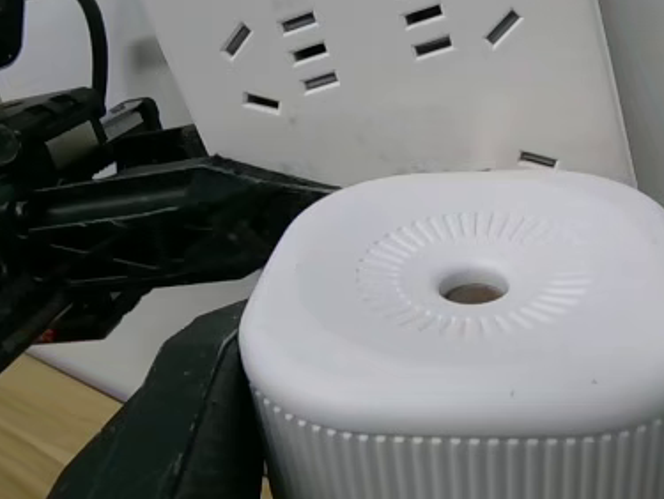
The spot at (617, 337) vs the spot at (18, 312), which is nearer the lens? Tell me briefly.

Pretty sure it's the spot at (617, 337).

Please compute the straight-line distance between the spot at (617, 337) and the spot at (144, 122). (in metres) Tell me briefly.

About 0.181 m, straight-line.

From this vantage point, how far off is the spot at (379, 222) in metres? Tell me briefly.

I'd estimate 0.100 m.

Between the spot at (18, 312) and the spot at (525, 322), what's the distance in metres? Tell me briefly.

Roughly 0.132 m.

